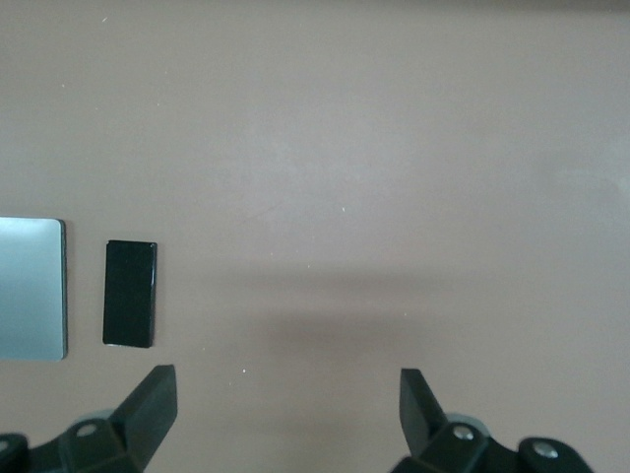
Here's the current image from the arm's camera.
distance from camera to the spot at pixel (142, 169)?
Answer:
55.3 centimeters.
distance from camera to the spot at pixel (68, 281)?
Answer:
56.6 centimeters.
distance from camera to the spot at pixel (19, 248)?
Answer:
55.3 centimeters.
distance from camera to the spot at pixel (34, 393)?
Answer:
57.6 centimeters.
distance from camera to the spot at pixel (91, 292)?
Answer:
56.7 centimeters.
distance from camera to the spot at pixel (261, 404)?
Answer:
57.7 centimeters.
